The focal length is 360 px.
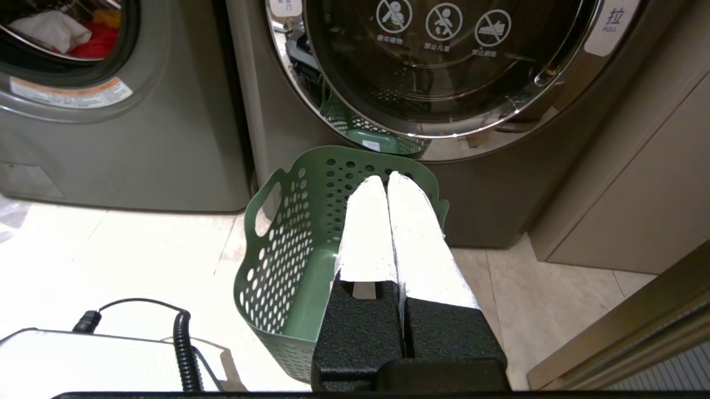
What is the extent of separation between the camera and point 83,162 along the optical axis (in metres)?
0.802

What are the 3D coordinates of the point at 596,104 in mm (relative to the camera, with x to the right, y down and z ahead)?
(415, -166, 618)

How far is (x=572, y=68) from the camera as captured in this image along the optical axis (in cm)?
55.8

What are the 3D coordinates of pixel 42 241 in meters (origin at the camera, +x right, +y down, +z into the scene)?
(-0.760, 0.101, 0.854)

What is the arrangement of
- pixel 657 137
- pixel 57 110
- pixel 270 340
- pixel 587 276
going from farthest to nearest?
pixel 587 276 → pixel 57 110 → pixel 657 137 → pixel 270 340

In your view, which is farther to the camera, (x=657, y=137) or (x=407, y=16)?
(x=657, y=137)

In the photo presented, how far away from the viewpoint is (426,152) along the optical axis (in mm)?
684

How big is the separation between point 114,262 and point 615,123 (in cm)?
110.6

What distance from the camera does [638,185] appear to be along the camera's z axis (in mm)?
694

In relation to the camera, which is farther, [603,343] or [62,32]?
[62,32]

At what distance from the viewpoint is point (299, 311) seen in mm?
775

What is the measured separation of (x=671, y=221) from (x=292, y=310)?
836 mm

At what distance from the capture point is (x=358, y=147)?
0.704 metres

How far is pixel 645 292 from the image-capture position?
0.452 meters

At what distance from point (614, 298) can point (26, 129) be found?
54.27 inches

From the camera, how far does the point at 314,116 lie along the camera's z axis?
0.668 meters

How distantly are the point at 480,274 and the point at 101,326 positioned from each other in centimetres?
85.4

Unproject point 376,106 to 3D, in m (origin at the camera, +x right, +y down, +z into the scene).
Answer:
(0.034, -0.166, 0.634)

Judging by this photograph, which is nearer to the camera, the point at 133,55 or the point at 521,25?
the point at 521,25

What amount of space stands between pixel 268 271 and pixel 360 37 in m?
0.410

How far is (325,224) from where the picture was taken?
83.4cm

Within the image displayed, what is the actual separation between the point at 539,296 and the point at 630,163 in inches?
14.42

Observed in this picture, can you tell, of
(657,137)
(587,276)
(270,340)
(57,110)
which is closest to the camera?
(270,340)
